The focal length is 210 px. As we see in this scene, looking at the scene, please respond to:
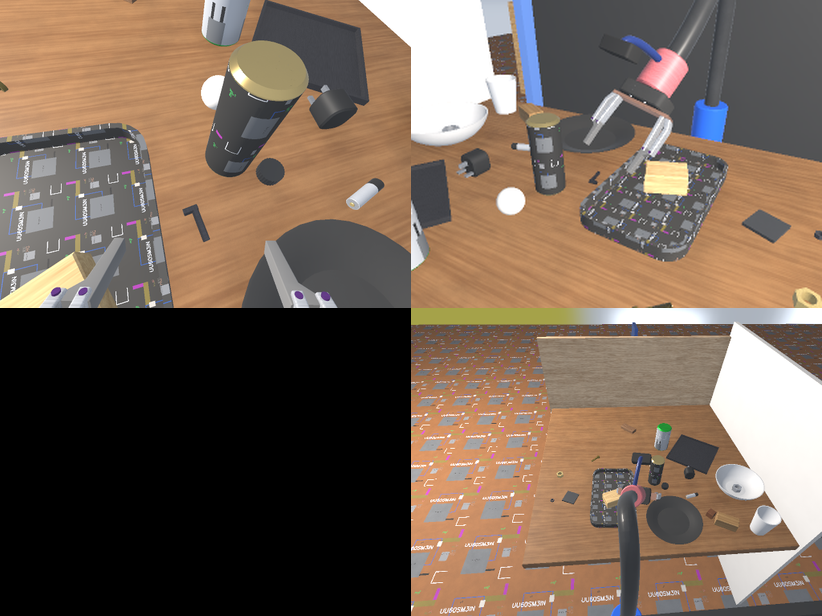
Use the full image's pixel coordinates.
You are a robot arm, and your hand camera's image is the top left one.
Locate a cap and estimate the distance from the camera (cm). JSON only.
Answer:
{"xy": [270, 171], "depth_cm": 23.3}

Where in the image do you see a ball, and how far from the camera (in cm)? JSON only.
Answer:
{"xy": [212, 91], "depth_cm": 24.7}

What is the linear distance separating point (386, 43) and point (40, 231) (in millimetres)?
623

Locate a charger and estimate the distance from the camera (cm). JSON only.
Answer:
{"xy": [332, 107], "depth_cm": 25.6}

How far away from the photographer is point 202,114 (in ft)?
0.902

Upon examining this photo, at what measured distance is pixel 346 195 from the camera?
0.245 metres

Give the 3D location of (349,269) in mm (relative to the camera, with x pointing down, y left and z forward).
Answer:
(112, -140, 203)

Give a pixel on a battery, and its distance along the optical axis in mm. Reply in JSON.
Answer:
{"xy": [364, 194], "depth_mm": 233}

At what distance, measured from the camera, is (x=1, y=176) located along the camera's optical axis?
20.5 centimetres

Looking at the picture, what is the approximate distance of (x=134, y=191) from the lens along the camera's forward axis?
0.214 metres

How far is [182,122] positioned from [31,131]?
0.169 metres

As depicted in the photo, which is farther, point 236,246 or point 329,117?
point 329,117

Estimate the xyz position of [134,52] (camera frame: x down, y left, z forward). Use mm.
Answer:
(-152, 106, 313)

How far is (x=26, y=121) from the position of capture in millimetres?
239

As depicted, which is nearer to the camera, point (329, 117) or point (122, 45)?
point (329, 117)

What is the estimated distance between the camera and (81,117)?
0.821 feet

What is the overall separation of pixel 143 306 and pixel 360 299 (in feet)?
0.641

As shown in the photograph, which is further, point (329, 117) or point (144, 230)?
point (329, 117)

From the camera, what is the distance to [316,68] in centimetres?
34.4

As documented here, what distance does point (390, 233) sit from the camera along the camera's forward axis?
23.1cm

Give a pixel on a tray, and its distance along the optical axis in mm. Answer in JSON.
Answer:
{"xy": [82, 209], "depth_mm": 201}

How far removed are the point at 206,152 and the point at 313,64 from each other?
260mm

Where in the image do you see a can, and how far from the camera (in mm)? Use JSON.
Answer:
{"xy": [253, 103], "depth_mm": 129}
